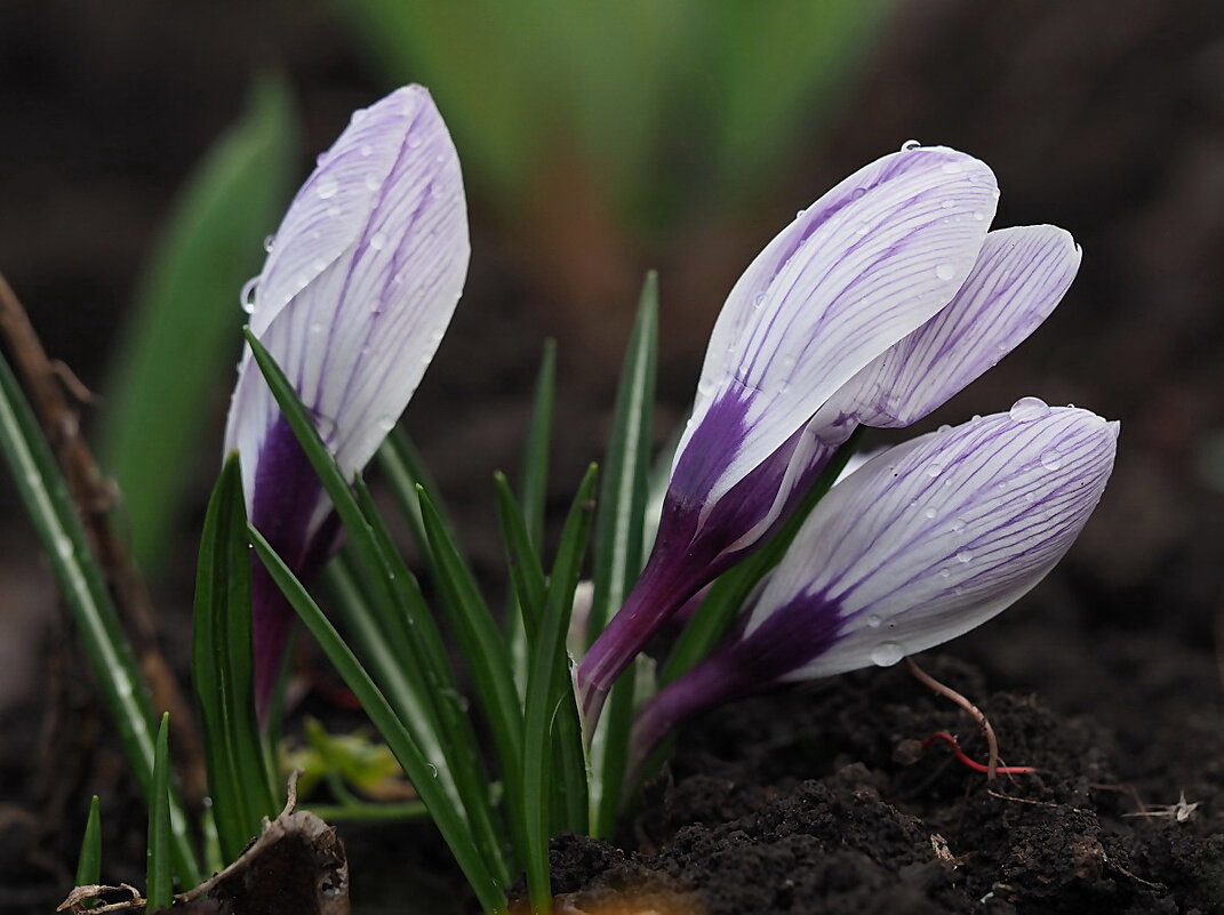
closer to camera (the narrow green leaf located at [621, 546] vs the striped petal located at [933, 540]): The striped petal
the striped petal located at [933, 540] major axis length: 3.5 centimetres
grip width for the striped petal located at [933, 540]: 1.6 centimetres
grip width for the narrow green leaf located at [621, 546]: 0.4 centimetres
